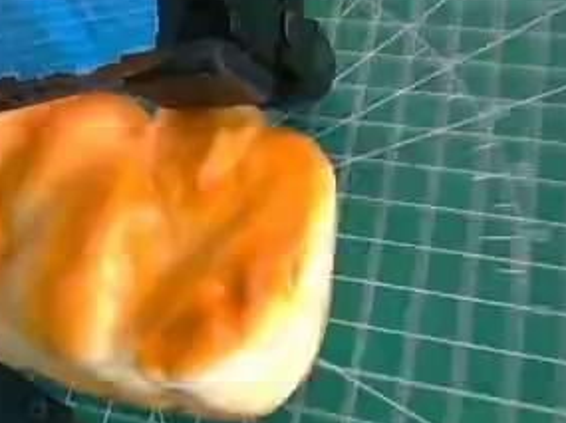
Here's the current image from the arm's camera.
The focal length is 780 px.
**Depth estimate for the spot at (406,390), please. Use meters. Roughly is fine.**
About 0.16 meters.

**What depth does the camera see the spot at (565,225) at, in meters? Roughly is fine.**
About 0.17 meters.

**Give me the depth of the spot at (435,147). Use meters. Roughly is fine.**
About 0.18 meters.

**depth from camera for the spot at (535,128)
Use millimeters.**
About 177 millimeters.

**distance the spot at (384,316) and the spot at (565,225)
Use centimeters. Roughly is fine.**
About 4 centimeters.

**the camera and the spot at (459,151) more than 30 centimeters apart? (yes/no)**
No.

